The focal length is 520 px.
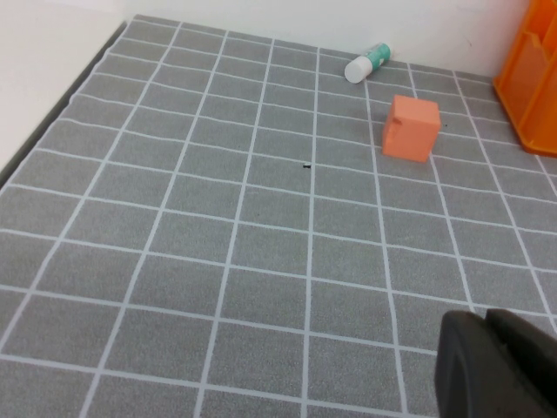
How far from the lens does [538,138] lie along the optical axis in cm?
43.1

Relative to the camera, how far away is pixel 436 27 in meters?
0.520

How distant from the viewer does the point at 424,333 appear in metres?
0.292

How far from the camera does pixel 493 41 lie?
52.2 centimetres

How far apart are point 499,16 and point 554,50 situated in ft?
0.327

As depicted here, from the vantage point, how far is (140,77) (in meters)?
0.459

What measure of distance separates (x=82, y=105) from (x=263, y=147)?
0.478 ft

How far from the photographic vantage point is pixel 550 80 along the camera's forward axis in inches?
16.32

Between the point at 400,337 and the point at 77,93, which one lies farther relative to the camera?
the point at 77,93

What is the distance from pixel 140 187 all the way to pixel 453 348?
0.283m

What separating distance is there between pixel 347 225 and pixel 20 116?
0.838 ft

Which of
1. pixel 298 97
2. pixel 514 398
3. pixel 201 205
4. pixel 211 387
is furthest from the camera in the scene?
pixel 298 97

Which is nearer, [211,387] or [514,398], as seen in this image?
[514,398]

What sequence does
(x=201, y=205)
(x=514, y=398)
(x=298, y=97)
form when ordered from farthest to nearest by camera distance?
1. (x=298, y=97)
2. (x=201, y=205)
3. (x=514, y=398)

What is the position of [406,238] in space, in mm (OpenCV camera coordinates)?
(87, 15, 349)

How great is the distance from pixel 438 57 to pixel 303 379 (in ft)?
1.307

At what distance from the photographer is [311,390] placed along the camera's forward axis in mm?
257

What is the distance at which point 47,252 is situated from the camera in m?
0.298

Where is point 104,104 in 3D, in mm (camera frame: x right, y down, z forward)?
(-135, -89, 420)

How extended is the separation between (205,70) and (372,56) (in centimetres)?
16.0

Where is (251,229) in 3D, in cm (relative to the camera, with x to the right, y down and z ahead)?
(-1.5, 0.9, 33.6)

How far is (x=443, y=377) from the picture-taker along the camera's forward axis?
0.359ft

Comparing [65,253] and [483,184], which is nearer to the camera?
[65,253]
